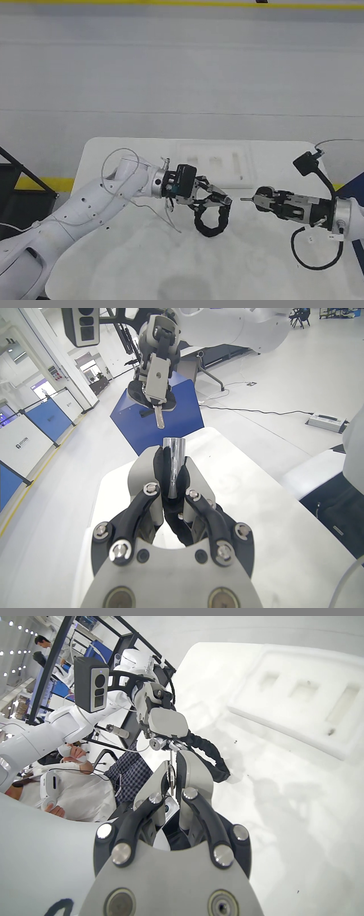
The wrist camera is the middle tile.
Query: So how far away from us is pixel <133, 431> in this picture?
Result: 67.8 centimeters
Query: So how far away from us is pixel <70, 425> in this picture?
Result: 459.7 centimeters
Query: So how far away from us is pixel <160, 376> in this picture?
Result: 14.4 centimeters
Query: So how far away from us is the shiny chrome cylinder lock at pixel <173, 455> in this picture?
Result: 11.7 centimeters
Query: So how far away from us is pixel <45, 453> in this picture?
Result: 329.7 centimeters
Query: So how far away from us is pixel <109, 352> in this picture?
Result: 523.3 centimeters
